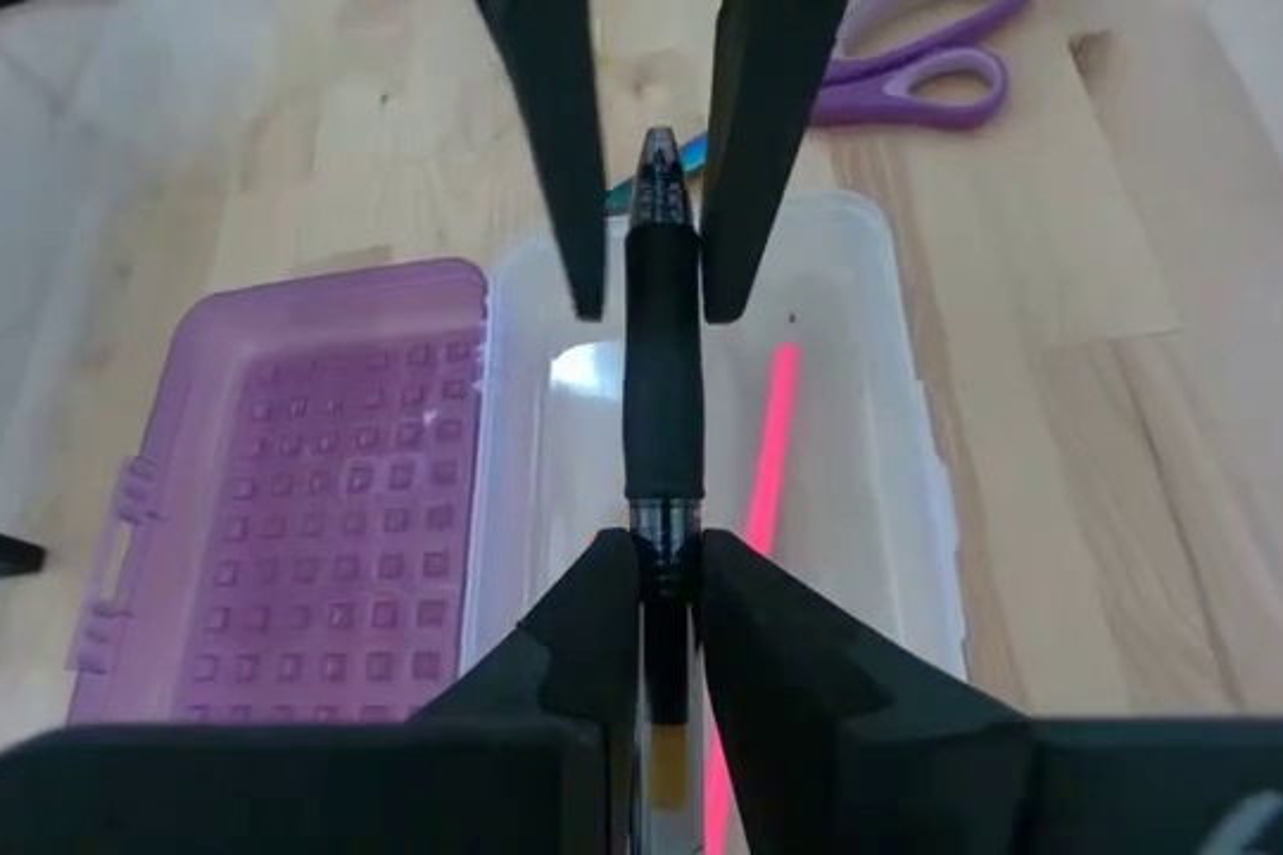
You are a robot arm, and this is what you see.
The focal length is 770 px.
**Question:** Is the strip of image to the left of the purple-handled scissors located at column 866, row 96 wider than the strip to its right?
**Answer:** yes

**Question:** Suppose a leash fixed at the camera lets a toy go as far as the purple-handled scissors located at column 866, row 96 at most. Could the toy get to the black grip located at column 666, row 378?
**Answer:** yes

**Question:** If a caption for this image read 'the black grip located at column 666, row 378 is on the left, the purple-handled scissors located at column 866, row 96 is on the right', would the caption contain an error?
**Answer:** no

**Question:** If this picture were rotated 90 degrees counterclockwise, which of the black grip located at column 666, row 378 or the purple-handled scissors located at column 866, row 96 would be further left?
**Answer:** the purple-handled scissors

